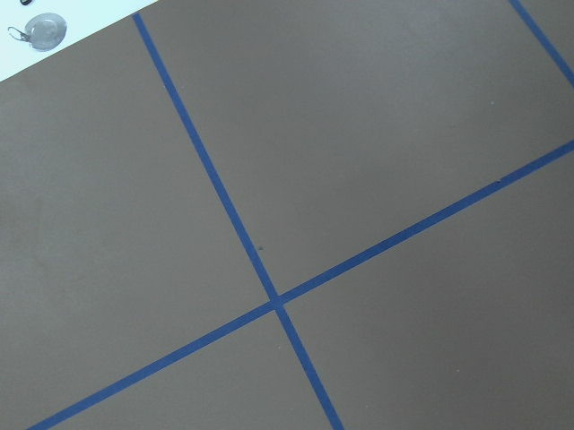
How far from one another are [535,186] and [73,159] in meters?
0.520

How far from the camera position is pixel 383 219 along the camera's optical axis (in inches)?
17.67

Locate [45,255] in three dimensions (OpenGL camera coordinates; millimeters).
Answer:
(-274, -44, -471)

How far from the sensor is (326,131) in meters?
0.474

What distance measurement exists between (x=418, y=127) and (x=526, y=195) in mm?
134

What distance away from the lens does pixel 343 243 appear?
0.447 meters

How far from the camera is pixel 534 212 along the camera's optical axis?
0.437 m

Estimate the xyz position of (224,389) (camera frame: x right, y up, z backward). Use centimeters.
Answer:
(-6.4, -17.7, -42.7)

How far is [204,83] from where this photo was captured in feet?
1.633

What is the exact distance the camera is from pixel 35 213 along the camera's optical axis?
482mm

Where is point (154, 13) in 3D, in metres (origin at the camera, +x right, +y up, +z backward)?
(-0.166, 0.255, -0.522)

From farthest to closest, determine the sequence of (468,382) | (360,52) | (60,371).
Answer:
(360,52) > (60,371) > (468,382)

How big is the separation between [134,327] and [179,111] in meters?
0.251

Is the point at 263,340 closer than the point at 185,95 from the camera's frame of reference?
Yes

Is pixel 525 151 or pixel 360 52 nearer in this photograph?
pixel 525 151

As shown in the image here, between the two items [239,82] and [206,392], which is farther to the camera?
[239,82]

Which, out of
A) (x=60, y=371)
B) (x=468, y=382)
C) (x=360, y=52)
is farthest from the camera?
(x=360, y=52)

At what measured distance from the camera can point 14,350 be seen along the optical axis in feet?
1.484

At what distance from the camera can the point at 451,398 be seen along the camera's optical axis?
40.9cm

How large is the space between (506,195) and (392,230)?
0.415 feet

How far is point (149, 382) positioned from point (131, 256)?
135 mm

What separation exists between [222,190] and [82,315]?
0.206 metres

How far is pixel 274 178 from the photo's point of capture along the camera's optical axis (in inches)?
18.41
